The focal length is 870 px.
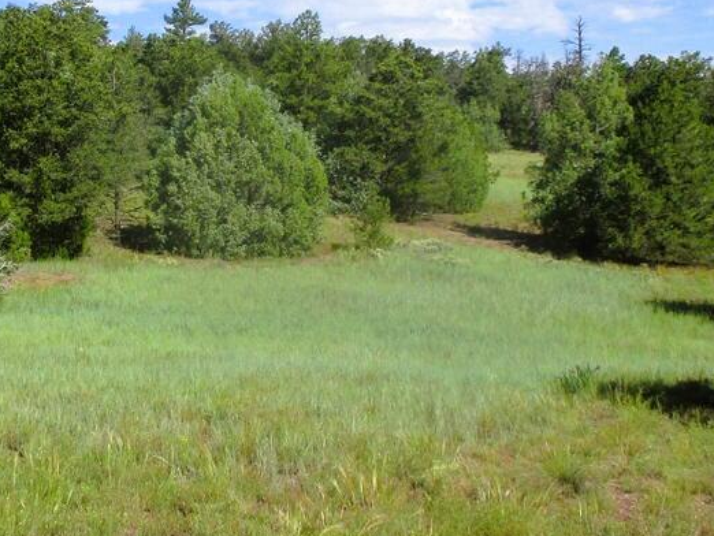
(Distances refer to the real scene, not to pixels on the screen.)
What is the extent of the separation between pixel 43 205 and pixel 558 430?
2572cm

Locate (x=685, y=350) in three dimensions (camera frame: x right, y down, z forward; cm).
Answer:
(692, 167, 2000)

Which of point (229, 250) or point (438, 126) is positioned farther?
point (438, 126)

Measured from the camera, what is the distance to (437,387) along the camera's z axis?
509 inches

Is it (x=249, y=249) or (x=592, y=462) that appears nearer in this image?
(x=592, y=462)

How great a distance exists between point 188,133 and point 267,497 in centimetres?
2864

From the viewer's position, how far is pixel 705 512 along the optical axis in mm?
7959

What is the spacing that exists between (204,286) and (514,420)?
57.3 ft

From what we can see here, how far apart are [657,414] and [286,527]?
6170mm

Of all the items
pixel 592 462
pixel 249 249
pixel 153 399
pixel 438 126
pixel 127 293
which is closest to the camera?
pixel 592 462

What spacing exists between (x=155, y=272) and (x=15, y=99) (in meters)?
8.98

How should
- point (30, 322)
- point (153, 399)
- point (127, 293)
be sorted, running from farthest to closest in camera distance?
point (127, 293), point (30, 322), point (153, 399)

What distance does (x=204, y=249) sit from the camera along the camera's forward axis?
35.0 m

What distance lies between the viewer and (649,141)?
37256 mm

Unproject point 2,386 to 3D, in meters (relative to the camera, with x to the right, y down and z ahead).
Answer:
(-4.95, 1.65, 11.83)

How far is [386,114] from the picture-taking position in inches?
1834

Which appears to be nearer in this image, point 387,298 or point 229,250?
point 387,298

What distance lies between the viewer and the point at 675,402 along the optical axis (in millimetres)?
12656

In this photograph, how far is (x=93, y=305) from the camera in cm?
2311

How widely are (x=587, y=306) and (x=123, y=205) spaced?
97.9 feet

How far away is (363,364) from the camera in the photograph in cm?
1584

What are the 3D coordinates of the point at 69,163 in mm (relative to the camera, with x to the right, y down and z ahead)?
(-11115, -4018, 32218)

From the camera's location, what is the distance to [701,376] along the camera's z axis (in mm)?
14677
